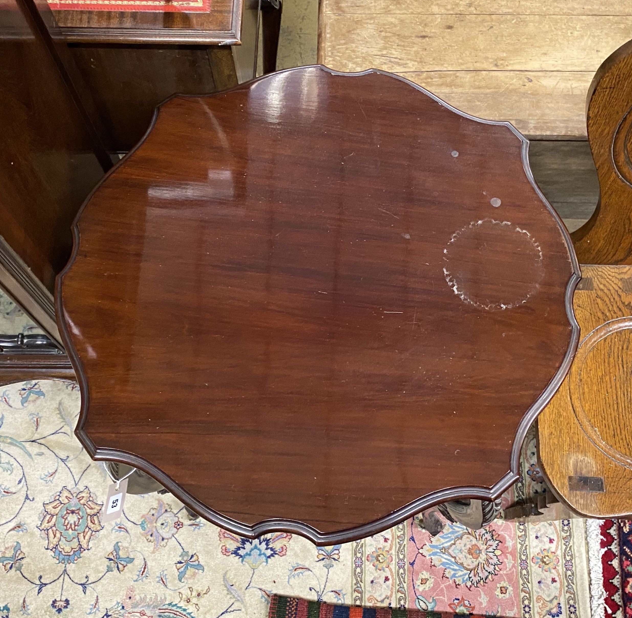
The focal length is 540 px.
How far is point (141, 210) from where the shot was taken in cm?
84

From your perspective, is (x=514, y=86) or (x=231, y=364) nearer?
(x=231, y=364)

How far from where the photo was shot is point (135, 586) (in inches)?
48.2

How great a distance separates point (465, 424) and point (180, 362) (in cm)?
41

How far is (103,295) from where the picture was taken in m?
0.79

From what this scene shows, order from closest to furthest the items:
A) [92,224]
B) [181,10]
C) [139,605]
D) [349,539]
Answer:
[349,539] < [92,224] < [181,10] < [139,605]

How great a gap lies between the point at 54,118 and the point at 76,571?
3.23 feet

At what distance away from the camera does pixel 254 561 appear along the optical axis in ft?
4.09

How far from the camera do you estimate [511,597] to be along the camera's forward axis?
1.23 m

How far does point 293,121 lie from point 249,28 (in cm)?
43

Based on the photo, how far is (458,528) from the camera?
1.28 metres

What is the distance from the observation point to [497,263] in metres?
0.82

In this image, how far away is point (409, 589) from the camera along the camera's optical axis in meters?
1.23

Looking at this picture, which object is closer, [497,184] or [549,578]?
[497,184]

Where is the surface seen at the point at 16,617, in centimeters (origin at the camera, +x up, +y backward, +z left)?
(-69, -120, 67)

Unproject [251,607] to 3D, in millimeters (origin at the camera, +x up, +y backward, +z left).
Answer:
(-673, -1212, 145)

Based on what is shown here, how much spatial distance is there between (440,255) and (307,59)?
1.21m

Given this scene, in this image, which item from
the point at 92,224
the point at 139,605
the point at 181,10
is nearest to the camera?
the point at 92,224

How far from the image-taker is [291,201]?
2.81ft

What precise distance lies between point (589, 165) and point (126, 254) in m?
1.12

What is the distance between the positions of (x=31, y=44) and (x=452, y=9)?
96cm

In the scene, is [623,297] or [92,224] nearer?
[92,224]

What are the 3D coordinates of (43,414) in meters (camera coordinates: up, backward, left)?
(-0.27, -1.36, 0.69)
